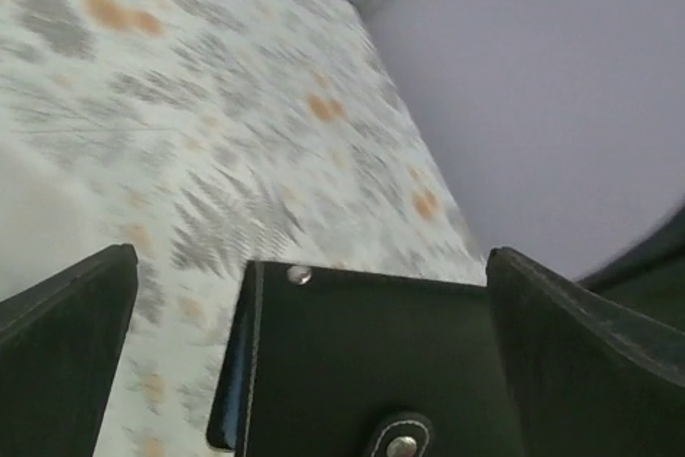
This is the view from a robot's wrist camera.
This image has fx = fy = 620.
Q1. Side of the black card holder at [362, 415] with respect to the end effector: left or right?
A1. right

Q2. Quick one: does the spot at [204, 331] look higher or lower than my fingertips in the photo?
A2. lower

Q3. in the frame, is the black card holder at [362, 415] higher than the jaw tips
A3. no

